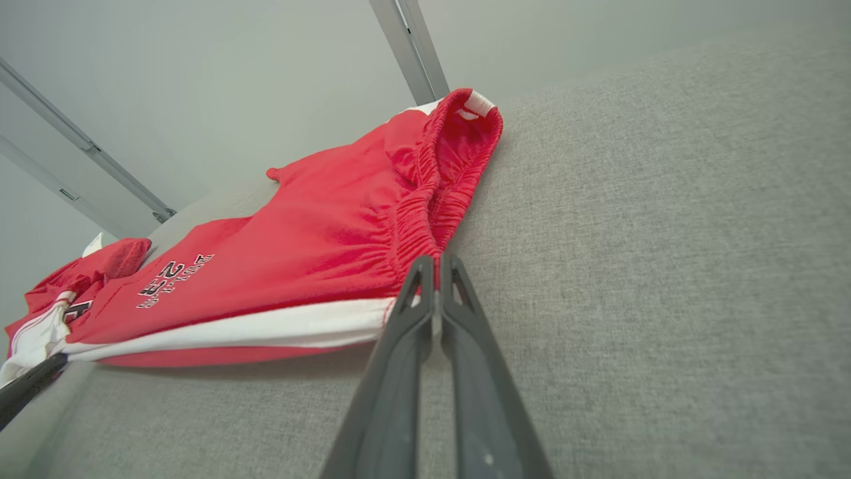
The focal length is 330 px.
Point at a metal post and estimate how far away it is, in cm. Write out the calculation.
Location: (409, 46)
Endpoints: (394, 54), (430, 37)
Size in the image = √((430 - 394)² + (54 - 37)²) = 40 px
True size ≈ 7.0 cm
Distance from the camera = focal length × true size / size in the image = 330 × 7.0 / 40 = 57.8 cm
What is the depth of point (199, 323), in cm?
19.7
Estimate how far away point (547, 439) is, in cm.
10.9
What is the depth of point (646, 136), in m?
0.18
